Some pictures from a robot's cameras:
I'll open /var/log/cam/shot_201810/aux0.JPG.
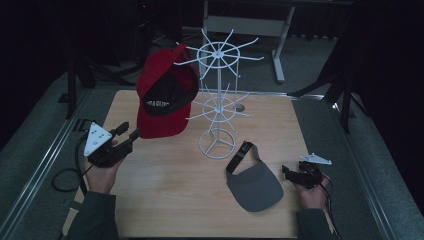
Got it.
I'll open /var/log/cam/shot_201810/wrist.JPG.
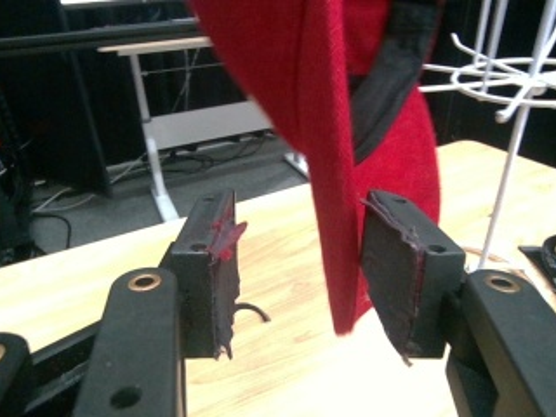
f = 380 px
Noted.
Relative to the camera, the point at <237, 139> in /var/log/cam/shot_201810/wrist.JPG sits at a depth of 2.37 m.
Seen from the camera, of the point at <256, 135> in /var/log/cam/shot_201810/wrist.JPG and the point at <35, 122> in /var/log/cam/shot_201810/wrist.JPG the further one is the point at <256, 135> in /var/log/cam/shot_201810/wrist.JPG.
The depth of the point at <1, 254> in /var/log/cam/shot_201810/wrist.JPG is 1.35 m.
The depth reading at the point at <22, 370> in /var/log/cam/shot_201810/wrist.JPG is 0.05 m.
